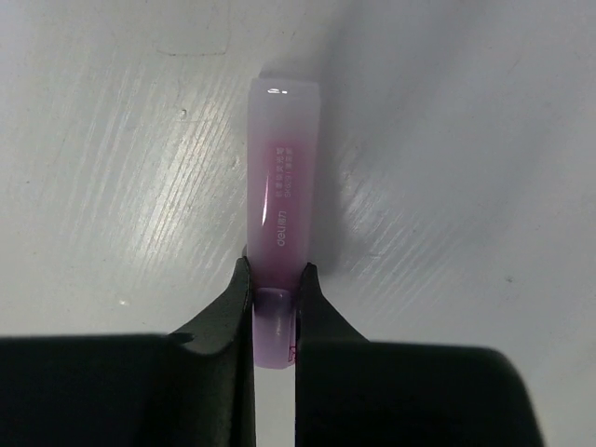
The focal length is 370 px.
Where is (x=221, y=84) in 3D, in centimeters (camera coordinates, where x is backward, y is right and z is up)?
(-12.0, -2.5, 4.7)

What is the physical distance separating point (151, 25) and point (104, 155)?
4.8 cm

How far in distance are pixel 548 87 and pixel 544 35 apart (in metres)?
0.016

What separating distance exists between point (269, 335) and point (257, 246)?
5.4cm

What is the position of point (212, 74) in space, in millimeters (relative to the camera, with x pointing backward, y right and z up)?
(-119, -28, 50)

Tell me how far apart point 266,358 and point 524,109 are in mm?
128

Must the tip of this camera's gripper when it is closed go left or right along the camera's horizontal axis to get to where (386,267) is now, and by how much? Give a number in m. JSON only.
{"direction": "right", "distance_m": 0.043}

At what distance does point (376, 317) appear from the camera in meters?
0.163

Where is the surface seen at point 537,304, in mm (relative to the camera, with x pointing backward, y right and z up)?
(-160, 107, -35)

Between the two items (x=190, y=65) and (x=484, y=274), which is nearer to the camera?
(x=190, y=65)

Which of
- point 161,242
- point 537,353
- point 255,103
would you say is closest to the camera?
point 255,103

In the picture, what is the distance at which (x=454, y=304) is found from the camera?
6.28 inches

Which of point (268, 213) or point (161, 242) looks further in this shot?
point (161, 242)

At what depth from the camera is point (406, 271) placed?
0.500 ft

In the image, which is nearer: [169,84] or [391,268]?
[169,84]

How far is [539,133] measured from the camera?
12.7cm

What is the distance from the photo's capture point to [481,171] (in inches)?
5.25

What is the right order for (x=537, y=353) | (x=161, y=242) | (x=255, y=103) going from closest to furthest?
(x=255, y=103), (x=161, y=242), (x=537, y=353)

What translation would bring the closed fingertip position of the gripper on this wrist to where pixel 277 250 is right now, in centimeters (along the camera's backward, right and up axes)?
(2.1, -0.1, 0.9)

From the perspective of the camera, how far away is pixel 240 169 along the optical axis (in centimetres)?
13.3

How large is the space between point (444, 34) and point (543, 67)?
0.035 metres

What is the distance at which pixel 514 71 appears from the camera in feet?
0.389

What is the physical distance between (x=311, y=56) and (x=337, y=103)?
1.7cm

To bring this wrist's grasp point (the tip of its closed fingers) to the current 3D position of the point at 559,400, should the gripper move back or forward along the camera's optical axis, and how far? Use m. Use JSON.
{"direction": "forward", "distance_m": 0.037}

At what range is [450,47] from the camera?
11.5 centimetres

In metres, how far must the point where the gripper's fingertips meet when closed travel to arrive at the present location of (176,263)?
0.044

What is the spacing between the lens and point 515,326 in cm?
16.5
